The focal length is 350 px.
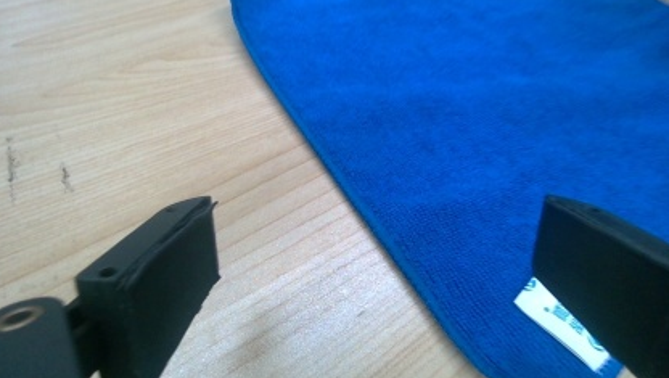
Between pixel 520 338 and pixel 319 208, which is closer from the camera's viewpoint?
pixel 520 338

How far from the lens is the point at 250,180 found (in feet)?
0.53

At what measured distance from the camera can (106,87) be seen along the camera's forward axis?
0.635 ft

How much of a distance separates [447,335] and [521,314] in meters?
0.03

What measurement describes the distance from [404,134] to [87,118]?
0.16 m

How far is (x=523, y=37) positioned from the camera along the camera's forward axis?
0.23 meters

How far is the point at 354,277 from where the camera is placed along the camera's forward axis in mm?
138

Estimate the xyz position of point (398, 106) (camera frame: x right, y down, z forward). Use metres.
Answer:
(0.034, -0.044, 0.189)

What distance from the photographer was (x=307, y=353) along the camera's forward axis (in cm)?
12.3

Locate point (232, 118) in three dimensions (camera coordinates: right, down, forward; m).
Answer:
(-0.054, -0.037, 0.184)

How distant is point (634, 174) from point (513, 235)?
0.254 feet

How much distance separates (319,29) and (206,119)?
0.10 m

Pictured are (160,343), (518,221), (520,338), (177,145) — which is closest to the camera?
(160,343)

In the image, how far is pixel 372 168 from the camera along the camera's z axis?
16.6 cm

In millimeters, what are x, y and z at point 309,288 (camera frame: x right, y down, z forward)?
(-10, 39, 135)

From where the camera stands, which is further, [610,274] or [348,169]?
[348,169]

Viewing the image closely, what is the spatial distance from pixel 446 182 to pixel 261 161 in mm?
88

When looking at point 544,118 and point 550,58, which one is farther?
point 550,58

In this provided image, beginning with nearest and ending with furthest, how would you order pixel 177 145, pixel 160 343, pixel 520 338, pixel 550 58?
pixel 160 343, pixel 520 338, pixel 177 145, pixel 550 58

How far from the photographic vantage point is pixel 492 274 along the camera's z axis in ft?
0.45

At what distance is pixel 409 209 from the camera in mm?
154

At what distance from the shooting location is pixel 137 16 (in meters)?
0.23

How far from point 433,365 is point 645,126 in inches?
6.92
